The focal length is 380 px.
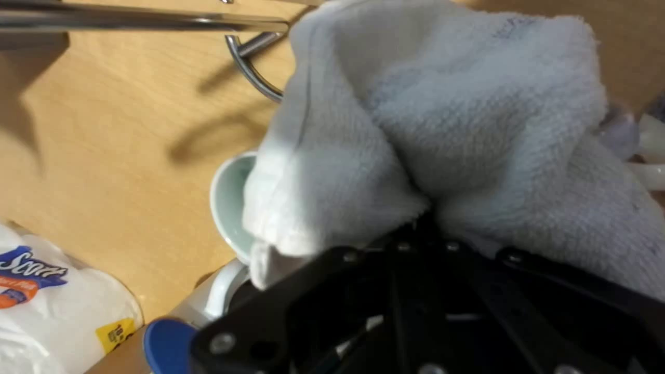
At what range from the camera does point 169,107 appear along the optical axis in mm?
329

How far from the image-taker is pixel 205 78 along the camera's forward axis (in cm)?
30.5

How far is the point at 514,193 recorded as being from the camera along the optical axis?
0.111 metres

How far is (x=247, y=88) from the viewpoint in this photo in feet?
0.966

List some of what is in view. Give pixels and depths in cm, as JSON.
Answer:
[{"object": "towel", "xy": [483, 114], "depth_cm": 11.1}, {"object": "chrome stand", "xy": [146, 22], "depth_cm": 15.3}, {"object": "cup", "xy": [228, 199], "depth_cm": 24.0}]

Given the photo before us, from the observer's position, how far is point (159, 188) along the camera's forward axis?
367mm

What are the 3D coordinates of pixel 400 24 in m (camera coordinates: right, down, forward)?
(0.022, -0.054, 0.126)

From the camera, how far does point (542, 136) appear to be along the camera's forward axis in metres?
0.106

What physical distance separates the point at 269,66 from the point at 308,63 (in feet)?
0.557

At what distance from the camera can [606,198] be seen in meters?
0.106

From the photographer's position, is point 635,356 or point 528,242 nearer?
point 635,356

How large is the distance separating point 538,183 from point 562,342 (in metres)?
0.046

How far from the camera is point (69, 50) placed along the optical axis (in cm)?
34.8

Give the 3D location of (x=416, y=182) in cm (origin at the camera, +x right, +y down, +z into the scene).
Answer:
(2.8, -0.2, 13.4)

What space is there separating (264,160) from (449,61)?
71 mm

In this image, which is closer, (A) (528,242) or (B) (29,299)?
(A) (528,242)

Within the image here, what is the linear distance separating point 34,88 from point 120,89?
117 millimetres
